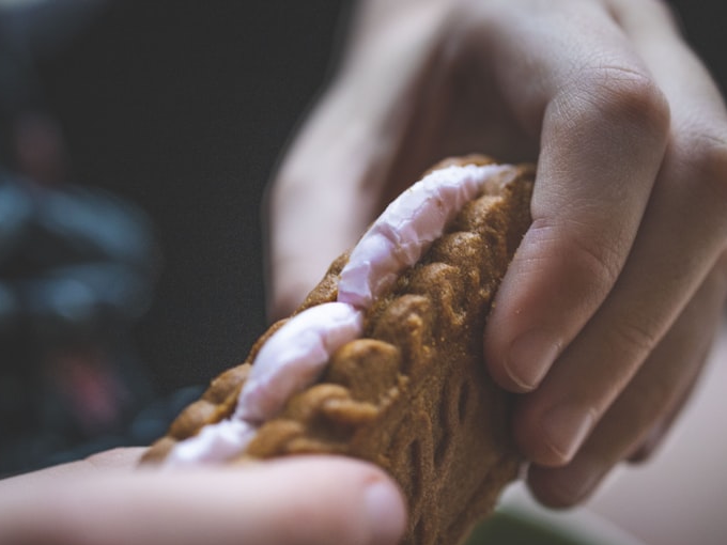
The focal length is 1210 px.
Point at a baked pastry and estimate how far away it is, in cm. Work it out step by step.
Location: (388, 357)
Edge pixels: (308, 453), (532, 168)
Apparent span = sqrt((532 - 308)^2 + (453 - 168)^2) = 362 px
Actual span ≈ 5.1 cm
Depth = focal length * actual span / apparent span = 1210 * 5.1 / 362 = 17.0 cm
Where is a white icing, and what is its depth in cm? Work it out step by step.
Location: (342, 315)
Edge pixels: (191, 463), (467, 168)
Apparent span = sqrt((467 - 191)^2 + (463 - 168)^2) = 404 px
Actual span ≈ 5.4 cm
Depth = focal length * actual span / apparent span = 1210 * 5.4 / 404 = 16.2 cm
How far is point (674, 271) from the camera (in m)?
0.211
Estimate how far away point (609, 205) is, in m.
0.192
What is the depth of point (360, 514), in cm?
14.4
